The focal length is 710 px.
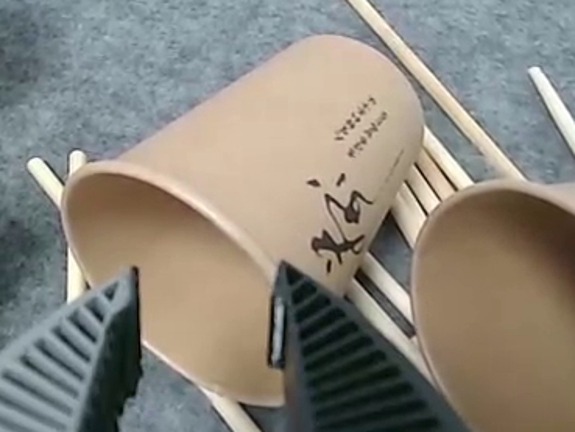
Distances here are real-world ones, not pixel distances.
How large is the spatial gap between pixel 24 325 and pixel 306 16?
0.154 m

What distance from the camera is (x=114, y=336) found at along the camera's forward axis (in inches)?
4.26

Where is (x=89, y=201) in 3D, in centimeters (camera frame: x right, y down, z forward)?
(-4.5, -0.3, 16.0)

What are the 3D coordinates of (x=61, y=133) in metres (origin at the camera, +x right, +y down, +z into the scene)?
(-0.071, -0.026, 0.216)

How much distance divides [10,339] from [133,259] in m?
0.043

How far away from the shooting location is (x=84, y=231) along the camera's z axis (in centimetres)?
16.2

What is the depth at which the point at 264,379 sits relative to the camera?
16.5 cm

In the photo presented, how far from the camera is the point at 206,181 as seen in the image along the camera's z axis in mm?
135

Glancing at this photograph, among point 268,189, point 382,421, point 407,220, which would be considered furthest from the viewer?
point 407,220

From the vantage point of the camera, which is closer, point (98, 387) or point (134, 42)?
point (98, 387)

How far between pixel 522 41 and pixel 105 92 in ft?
0.530

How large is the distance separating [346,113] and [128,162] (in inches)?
2.32

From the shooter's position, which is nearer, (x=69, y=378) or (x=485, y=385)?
(x=69, y=378)

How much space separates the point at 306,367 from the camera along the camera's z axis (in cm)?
9.8

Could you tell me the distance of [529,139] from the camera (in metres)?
0.259

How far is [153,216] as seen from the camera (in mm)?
177

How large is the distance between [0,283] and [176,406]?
0.062 metres

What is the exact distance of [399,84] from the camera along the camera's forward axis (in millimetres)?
193

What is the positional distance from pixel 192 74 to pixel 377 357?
165mm

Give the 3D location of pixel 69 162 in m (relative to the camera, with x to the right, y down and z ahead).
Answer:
(-0.067, -0.016, 0.213)

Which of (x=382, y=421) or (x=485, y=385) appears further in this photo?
(x=485, y=385)

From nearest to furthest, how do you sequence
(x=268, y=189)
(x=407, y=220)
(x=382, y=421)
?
(x=382, y=421)
(x=268, y=189)
(x=407, y=220)

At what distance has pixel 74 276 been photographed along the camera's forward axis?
0.188 m
